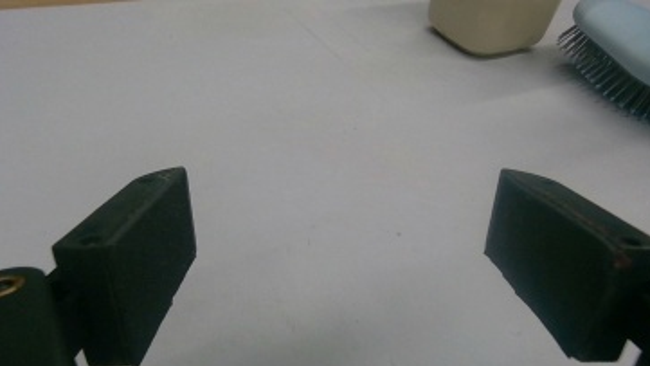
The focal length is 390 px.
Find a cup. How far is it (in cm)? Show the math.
Pixel: (492, 20)
Edge pixels: (434, 28), (546, 28)
Span in the image = 546 − 434 = 112 px
Physical span ≈ 8.6 cm
Depth = focal length × physical span ÷ span in the image = 390 × 8.6 ÷ 112 = 29.9 cm
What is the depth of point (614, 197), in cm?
20.9
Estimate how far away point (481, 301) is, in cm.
15.7
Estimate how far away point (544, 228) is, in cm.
8.3
